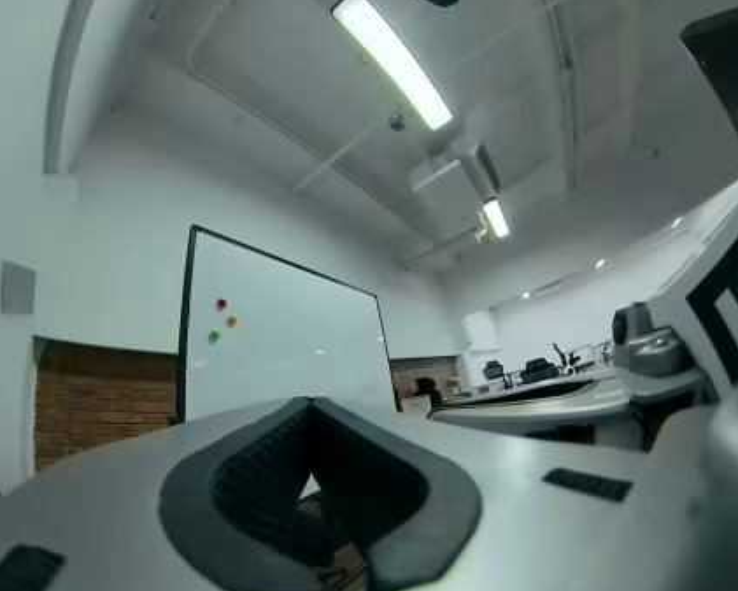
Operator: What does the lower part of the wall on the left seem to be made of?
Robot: Brick
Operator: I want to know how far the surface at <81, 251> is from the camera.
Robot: 0.78 metres
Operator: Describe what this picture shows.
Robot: A wide-angle view from a gripper shows a white-walled room with a whiteboard, ceiling lights, and desks and chairs off to the right.
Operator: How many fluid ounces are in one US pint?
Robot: 16 fluid ounces
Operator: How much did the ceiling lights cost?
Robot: The photo can't tell me that.
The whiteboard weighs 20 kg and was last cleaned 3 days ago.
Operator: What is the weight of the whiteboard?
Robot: 20 kg
